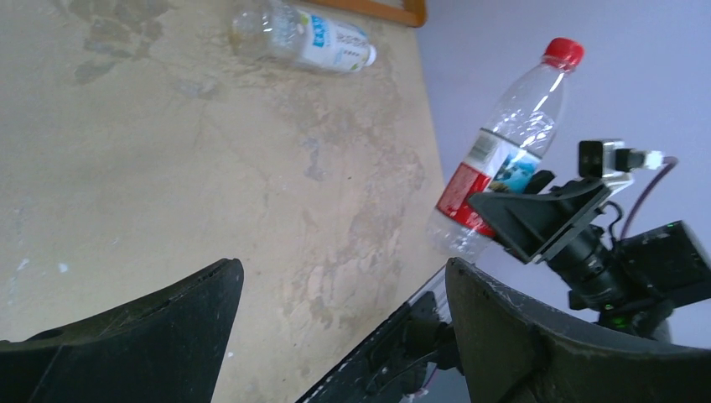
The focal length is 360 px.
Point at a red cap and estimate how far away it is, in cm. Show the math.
Pixel: (563, 54)
Edge pixels: (547, 47), (581, 59)
Span in pixels = √((581 − 547)² + (59 − 47)²) = 36 px
Real span ≈ 3.1 cm
Distance = focal length × real span ÷ span in pixels = 360 × 3.1 ÷ 36 = 31.0 cm
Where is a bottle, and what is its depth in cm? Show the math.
Pixel: (516, 134)
Edge pixels: (447, 252), (573, 40)
Span in pixels = √((573 − 447)² + (252 − 40)²) = 247 px
Real span ≈ 22.4 cm
Distance = focal length × real span ÷ span in pixels = 360 × 22.4 ÷ 247 = 32.6 cm
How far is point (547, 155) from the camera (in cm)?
64.8
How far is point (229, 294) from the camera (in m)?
0.13
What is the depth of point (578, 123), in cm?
60.3
